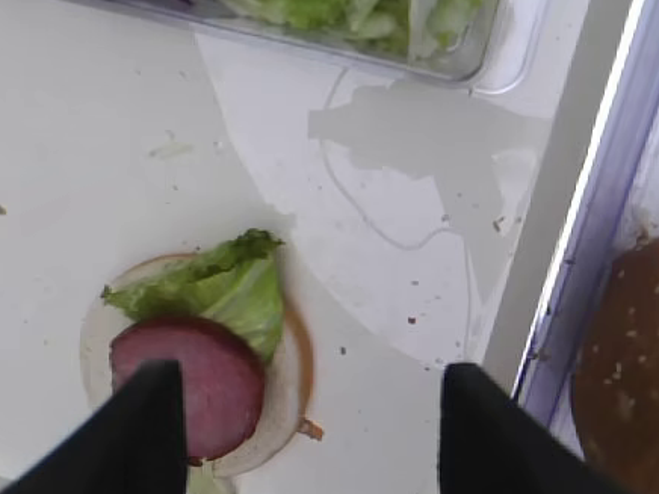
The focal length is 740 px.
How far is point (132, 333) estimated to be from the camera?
269 millimetres

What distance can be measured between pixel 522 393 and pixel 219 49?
0.572 ft

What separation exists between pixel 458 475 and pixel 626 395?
0.125 m

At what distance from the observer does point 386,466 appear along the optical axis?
1.008 ft

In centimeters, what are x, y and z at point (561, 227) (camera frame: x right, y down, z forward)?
(8.3, -0.7, 26.7)

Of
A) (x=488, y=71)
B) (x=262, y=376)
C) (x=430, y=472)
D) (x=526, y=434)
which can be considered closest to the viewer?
(x=526, y=434)

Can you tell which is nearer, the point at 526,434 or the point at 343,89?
the point at 526,434

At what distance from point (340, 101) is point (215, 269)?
75 mm

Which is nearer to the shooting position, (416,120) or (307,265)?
(416,120)

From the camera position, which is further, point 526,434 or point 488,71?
point 488,71

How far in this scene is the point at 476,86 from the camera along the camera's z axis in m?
0.257

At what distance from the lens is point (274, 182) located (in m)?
0.277

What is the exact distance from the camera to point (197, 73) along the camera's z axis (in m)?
0.268

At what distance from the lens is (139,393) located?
104mm

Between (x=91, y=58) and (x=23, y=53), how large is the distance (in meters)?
0.027

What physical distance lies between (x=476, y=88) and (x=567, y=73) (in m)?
0.030

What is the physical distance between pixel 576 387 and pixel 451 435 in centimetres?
14.0

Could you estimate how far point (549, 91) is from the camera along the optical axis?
25.4 centimetres

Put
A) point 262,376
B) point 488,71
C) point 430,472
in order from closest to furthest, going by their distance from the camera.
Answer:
point 488,71
point 262,376
point 430,472

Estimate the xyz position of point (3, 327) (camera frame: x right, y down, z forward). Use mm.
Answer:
(-138, 34, 313)

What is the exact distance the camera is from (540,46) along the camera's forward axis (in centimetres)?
25.0

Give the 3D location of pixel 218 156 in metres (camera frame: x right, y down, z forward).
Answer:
(-0.042, -0.034, 0.277)

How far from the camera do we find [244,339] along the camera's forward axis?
26.9 cm
